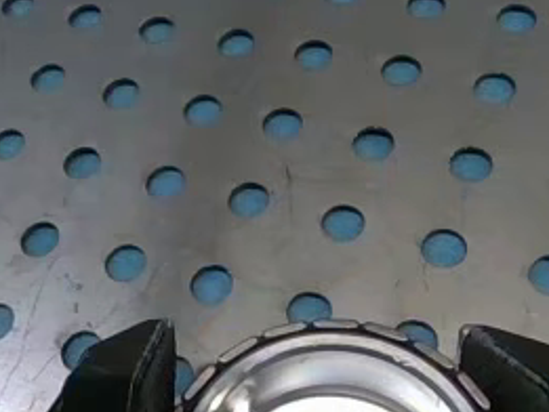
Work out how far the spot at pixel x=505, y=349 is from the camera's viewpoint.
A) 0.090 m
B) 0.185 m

A

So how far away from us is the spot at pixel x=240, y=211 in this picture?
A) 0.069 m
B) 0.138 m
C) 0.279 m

B

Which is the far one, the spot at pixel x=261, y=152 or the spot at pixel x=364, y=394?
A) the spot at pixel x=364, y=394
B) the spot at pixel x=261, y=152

B

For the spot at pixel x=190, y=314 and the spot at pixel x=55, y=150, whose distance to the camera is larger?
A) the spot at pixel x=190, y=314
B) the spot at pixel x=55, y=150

B

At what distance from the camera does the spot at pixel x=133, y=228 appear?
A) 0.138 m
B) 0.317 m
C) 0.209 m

A

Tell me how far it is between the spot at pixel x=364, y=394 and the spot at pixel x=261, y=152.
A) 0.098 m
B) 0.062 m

B

